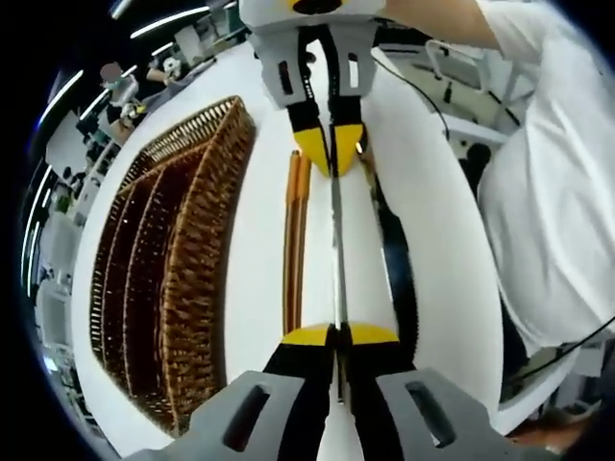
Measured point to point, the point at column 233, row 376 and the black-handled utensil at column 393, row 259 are 0.145 m apart.
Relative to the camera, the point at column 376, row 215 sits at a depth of 0.146 m.
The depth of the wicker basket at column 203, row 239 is 0.133 m.
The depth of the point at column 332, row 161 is 0.163 m.
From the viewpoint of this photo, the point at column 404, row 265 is 0.129 m away.
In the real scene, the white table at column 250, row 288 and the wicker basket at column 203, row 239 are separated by 0.052 m, point to point.
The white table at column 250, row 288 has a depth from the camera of 0.139 m.
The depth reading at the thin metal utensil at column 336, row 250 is 0.140 m.
